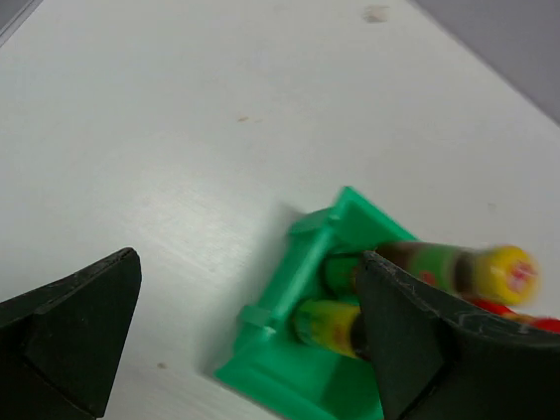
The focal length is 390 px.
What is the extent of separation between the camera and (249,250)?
1.220ft

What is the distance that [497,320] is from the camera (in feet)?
0.273

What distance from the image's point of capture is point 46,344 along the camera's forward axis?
0.274 ft

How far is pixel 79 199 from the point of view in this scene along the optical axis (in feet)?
1.071

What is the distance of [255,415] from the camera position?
345 millimetres

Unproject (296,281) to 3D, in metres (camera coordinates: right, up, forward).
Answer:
(0.012, -0.052, 0.286)

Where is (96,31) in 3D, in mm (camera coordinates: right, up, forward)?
(-174, 169, 360)

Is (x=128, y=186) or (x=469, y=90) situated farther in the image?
(x=469, y=90)

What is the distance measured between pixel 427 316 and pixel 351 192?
247 mm

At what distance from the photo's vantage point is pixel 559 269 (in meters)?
0.514

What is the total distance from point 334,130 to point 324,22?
5.24 inches

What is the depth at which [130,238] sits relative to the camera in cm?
33.5

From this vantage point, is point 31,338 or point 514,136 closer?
point 31,338

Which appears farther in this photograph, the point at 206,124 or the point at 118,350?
the point at 206,124

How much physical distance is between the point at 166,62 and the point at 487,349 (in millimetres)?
385

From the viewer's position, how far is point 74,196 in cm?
32.5

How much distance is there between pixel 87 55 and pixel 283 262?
26.5 centimetres
